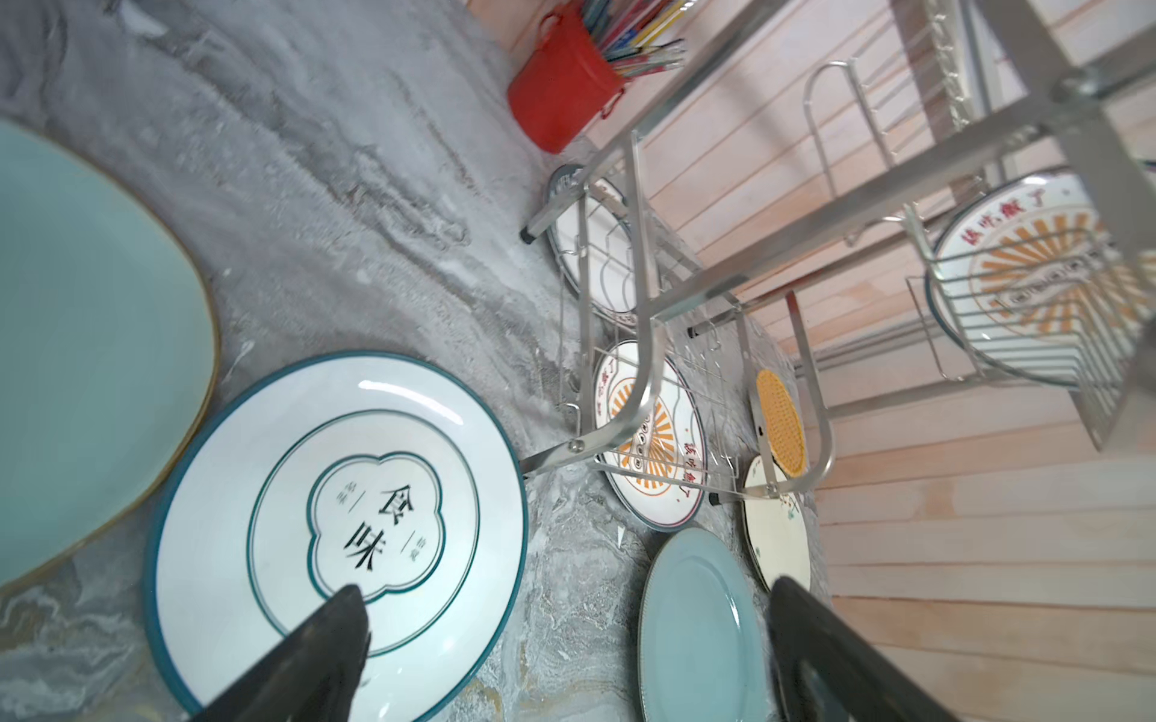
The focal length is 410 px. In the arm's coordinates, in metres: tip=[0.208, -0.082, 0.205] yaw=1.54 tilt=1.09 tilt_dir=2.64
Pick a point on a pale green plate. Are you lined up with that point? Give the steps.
Pale green plate: pixel (94, 343)
Where the gripper would land if lowered vertically: (330, 593)
Offset right in the image ≈ -0.128 m
Offset up in the image ≈ 0.104 m
Image right, in the arm's axes = (cos(yaw), sin(yaw)) = (cos(1.54), sin(1.54)) = (0.031, 1.000)
Image up, in the arm's axes = (-sin(yaw), cos(yaw)) = (-1.000, 0.031)
Move = offset right · image right + offset up · image up = -0.128 · (0.031, 1.000) + 0.104 · (-1.000, 0.031) = (-0.108, -0.125) m
New position = tip + move = (0.208, -0.082) + (-0.108, -0.125) = (0.100, -0.207) m
Length of the move = √((-0.108)² + (-0.125)²) = 0.165 m
Lined up (within 0.02 m)? 0.165 ≥ 0.02, so no
